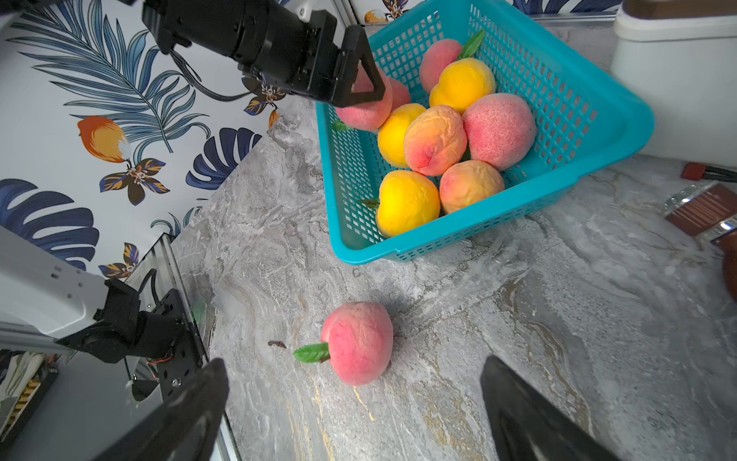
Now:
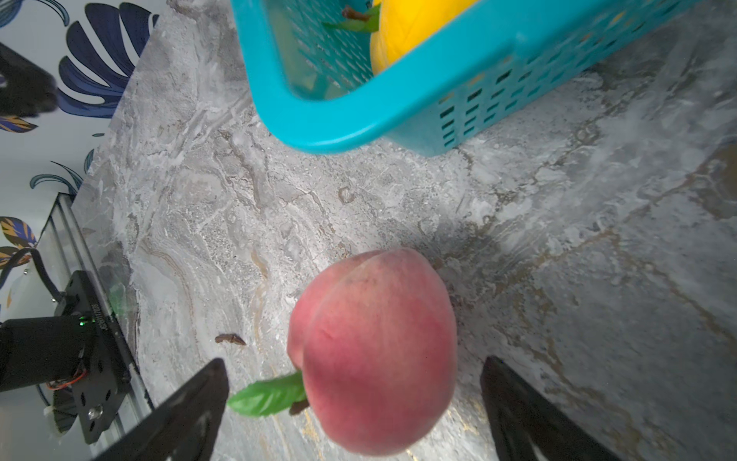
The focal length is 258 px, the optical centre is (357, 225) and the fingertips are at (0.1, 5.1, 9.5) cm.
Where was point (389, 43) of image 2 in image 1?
[382, 224]
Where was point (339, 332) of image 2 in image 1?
[345, 324]
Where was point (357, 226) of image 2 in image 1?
[359, 290]
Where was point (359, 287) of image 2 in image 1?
[354, 311]
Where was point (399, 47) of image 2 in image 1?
[385, 226]
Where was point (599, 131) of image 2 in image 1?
[467, 266]
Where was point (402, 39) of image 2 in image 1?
[388, 225]
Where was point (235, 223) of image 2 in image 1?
[291, 276]
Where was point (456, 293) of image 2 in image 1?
[401, 330]
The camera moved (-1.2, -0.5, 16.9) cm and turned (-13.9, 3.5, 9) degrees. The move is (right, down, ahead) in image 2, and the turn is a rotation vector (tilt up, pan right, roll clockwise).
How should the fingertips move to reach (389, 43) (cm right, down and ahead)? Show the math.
Match in image 1: (382, 224)
Lens distortion: small, but non-square pixels can throw off triangulation
Estimated depth: about 11.3 cm
Right of the camera: about 1.4 cm
Down from the camera: about -7.4 cm
Offset = (right, down, depth) - fingertips = (1.4, -7.4, 11.3) - (0.1, 5.1, 9.5) = (1.3, -12.5, 1.8) cm
Between the fingers? no
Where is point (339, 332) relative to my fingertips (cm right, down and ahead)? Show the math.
Match in image 1: (345, 324)
Lens distortion: small, but non-square pixels can throw off triangulation
Estimated depth: about 9.0 cm
Right of the camera: about -0.6 cm
Down from the camera: about 3.5 cm
Offset = (right, down, depth) - fingertips = (-0.6, 3.5, 9.0) - (0.1, 5.1, 9.5) = (-0.7, -1.6, -0.5) cm
Between the fingers? maybe
